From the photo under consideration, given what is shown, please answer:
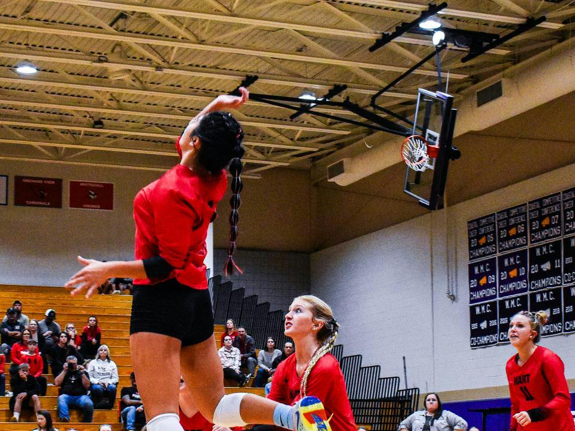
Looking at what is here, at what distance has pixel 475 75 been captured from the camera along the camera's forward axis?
22.0 meters

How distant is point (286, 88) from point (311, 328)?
61.5 feet

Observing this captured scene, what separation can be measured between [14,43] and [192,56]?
11.8 ft

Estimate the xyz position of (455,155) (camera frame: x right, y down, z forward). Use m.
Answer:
(2.50, -0.89, 15.84)

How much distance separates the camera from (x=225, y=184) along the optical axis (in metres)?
4.77

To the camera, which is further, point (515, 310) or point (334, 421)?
point (515, 310)

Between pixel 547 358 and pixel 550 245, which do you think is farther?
pixel 550 245

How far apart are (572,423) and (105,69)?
654 inches

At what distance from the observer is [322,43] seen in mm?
20893

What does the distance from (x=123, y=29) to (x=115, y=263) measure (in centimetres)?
1624

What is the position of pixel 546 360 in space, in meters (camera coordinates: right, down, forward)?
(1.82, 1.02, 7.44)

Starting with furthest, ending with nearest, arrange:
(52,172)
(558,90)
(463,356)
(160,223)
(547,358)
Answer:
(52,172)
(463,356)
(558,90)
(547,358)
(160,223)

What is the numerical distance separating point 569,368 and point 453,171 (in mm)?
5902

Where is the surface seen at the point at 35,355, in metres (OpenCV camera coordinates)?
(-4.82, 2.68, 20.02)

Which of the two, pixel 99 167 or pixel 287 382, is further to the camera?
pixel 99 167

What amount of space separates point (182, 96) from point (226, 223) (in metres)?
7.39

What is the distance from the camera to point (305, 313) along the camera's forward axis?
5.21 meters

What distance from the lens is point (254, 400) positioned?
15.3 ft

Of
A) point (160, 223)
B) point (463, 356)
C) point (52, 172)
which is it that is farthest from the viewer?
point (52, 172)

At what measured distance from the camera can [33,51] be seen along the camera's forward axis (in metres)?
20.3

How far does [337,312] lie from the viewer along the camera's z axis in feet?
92.9

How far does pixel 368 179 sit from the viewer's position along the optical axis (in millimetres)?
27647

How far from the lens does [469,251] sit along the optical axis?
77.6ft
